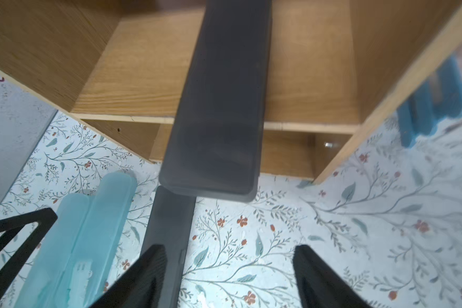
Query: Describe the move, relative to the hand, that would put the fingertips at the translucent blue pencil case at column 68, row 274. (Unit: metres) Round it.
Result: The move is 0.28 meters left, 0.22 meters down and 0.12 meters forward.
